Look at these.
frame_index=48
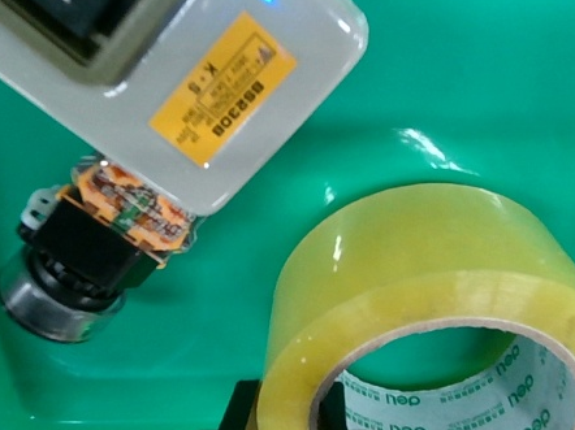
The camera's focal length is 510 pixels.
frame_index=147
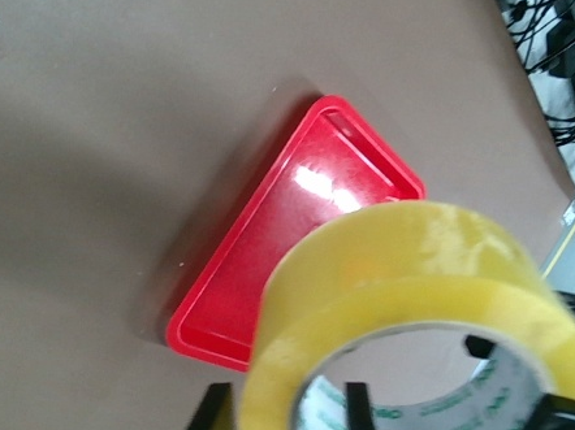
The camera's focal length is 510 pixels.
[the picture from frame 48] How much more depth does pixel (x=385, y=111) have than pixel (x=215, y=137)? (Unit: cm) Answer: Just about 4.7 centimeters.
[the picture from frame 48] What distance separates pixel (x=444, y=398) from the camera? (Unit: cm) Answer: That's 18.7 centimeters.
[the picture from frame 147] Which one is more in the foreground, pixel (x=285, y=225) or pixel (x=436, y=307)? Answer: That's pixel (x=436, y=307).
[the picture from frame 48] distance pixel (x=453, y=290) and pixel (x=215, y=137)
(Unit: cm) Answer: I get 6.5 centimeters.
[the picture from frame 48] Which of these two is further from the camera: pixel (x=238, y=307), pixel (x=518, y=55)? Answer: Pixel (x=238, y=307) is further away.
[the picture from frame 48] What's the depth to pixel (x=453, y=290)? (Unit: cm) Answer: About 11.8 centimeters.
